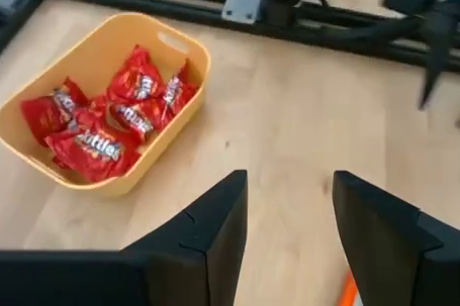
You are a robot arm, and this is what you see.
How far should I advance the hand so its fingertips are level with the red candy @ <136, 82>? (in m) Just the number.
0.289
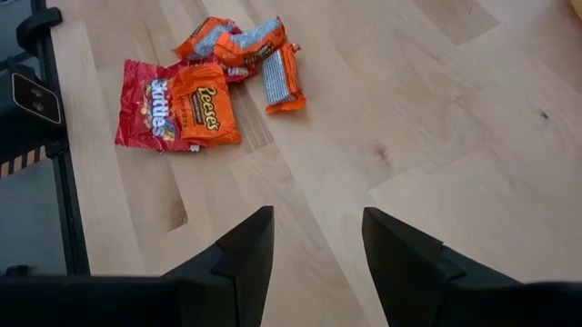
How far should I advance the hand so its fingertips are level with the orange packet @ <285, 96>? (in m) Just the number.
0.161
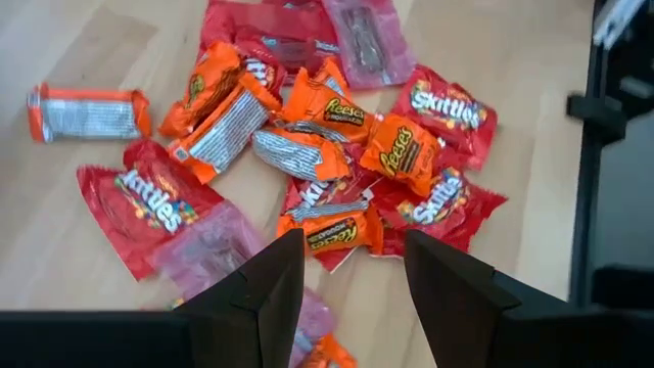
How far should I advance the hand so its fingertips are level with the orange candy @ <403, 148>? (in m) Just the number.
0.141
